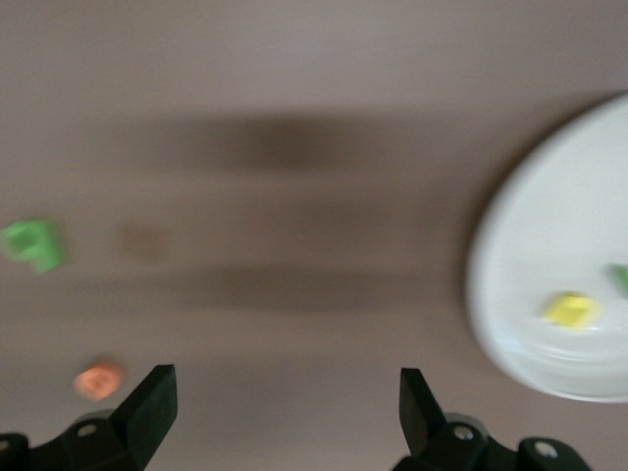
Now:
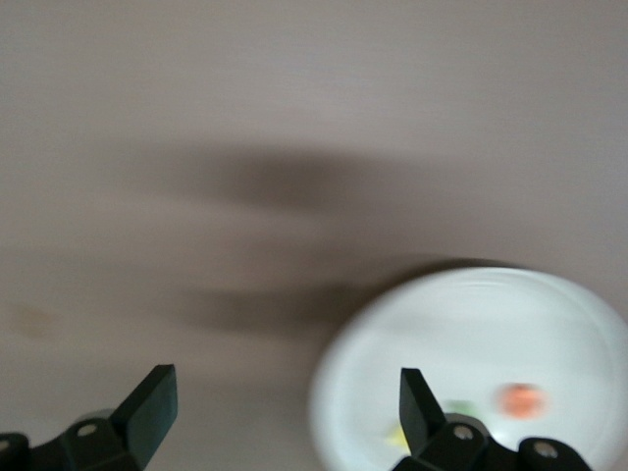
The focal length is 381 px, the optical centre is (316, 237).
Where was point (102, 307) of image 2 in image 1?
[199, 219]
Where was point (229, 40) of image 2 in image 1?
out of view
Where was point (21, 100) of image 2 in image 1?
out of view
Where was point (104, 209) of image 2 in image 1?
[186, 101]
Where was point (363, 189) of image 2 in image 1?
[483, 22]
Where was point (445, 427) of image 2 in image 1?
on the gripper
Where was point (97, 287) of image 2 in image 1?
[190, 196]
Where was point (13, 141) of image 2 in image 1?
[72, 35]
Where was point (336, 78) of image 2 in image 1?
out of view
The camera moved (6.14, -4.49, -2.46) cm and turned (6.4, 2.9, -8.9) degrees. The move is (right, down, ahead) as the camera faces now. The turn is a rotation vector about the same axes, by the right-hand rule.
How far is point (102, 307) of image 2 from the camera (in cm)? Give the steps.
Same point in image 1: (199, 219)
Lens distortion: small
With the camera's turn undone = (199, 219) rotated by (-6.4, -2.9, 8.9) degrees = (179, 242)
Parallax in x = 179 − 102 = 77 px
Pixels from centre = 179 − 316 = -137 px
Depth = (focal length × move right − pixels from centre × move ahead) ÷ parallax = (381 × 6.14 − (-137) × (-2.46)) ÷ 77 = (2339.34 − 337.02) ÷ 77 = 2002.32 ÷ 77 = 26.0 cm
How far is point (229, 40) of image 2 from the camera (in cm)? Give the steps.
Same point in image 1: out of view, so can't triangulate
Depth by eye ≈ 21.1 cm
